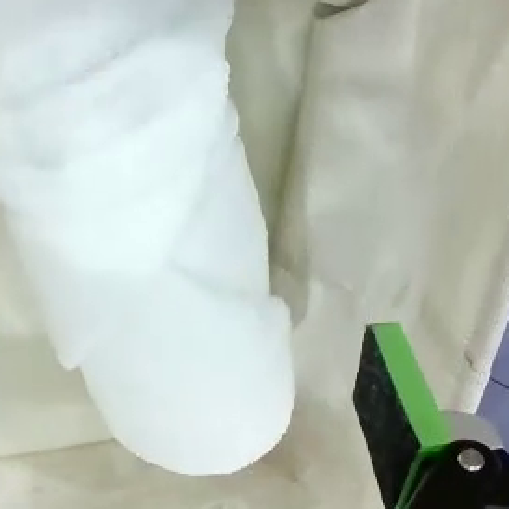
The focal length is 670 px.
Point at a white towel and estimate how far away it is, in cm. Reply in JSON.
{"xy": [127, 166], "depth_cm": 16.9}
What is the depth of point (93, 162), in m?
0.167
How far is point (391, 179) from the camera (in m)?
0.244
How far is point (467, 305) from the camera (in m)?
0.212
